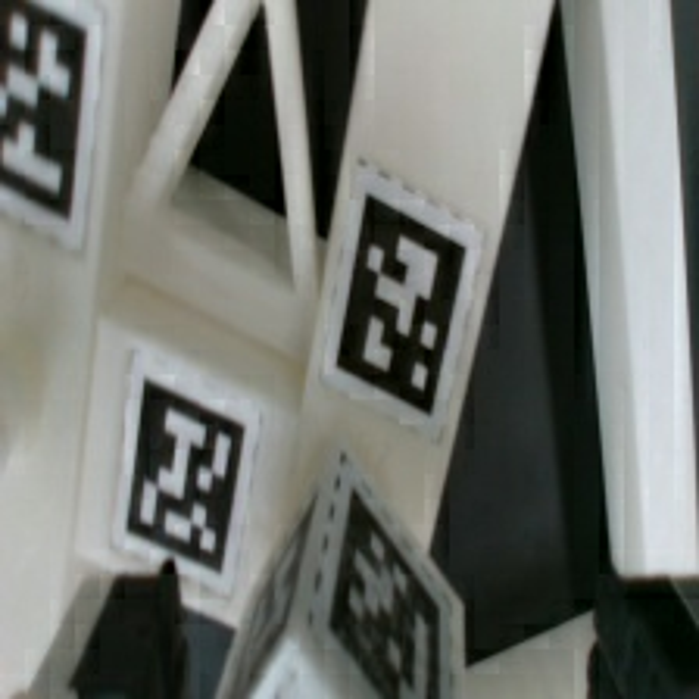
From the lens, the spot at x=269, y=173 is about 185 mm away.
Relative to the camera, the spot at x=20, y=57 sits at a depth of 84 mm.
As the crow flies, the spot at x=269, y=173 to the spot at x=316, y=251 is 90 mm.
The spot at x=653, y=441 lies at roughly 181 mm from the camera.
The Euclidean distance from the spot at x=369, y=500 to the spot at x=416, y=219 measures 30 mm.
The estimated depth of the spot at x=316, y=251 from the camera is 102 mm.
